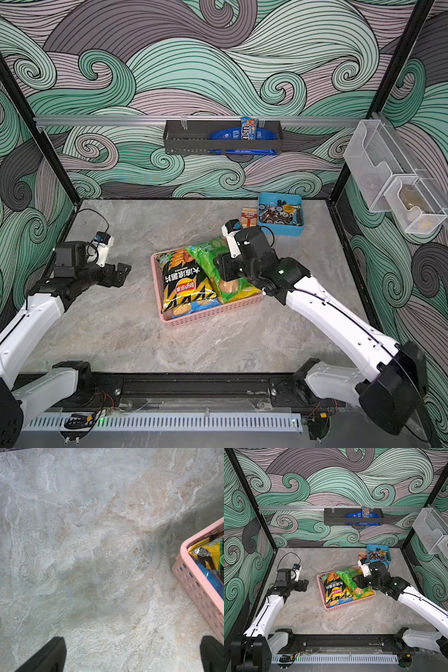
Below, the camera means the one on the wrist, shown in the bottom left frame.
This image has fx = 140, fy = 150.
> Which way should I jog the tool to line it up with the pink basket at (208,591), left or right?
right
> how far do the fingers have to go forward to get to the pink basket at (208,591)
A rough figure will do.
7 centimeters
